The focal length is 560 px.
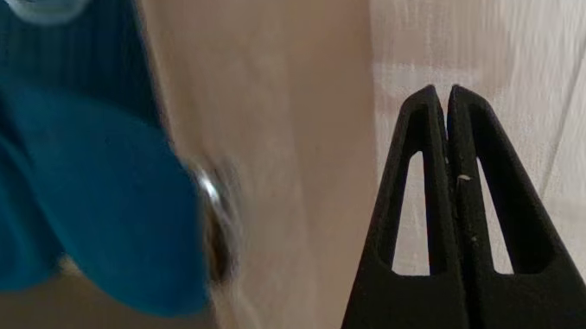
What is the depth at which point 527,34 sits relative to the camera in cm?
19.2

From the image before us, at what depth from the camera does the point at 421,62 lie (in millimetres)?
214

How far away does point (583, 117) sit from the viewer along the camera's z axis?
0.656 feet

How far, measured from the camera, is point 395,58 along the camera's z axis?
21.7 centimetres
